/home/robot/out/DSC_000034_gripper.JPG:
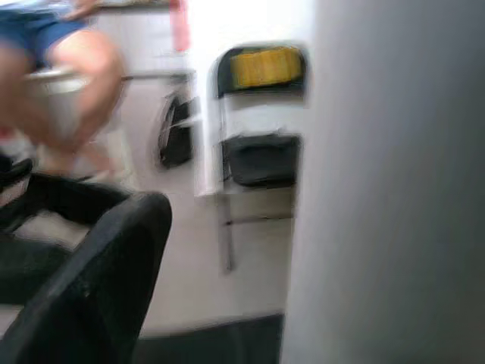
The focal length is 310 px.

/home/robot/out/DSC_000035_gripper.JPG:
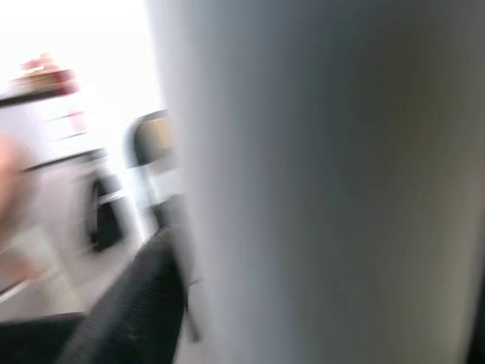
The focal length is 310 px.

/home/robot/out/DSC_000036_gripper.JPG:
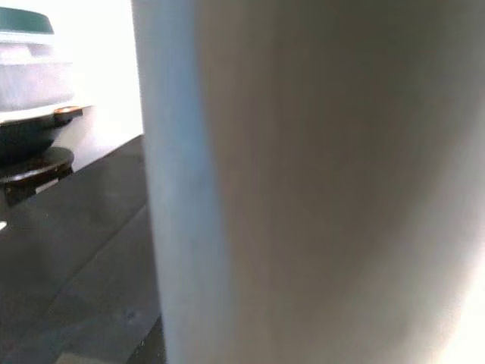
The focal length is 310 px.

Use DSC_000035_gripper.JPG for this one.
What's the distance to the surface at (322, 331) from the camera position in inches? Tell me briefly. The camera is 2.7 in from the surface at (322, 331).
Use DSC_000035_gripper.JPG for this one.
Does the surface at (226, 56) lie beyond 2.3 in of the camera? no
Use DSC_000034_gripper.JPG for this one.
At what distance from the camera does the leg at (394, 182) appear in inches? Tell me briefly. It's about 3.2 in away.
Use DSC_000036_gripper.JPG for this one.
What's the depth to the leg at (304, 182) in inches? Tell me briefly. It's roughly 2.4 in from the lens.
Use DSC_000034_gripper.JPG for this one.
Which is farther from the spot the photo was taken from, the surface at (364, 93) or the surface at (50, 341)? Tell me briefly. It's the surface at (364, 93).
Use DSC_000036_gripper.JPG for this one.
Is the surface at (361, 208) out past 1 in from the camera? yes
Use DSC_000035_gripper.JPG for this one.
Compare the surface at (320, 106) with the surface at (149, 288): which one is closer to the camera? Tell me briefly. The surface at (320, 106) is closer to the camera.
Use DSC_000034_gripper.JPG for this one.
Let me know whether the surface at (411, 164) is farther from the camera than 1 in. yes
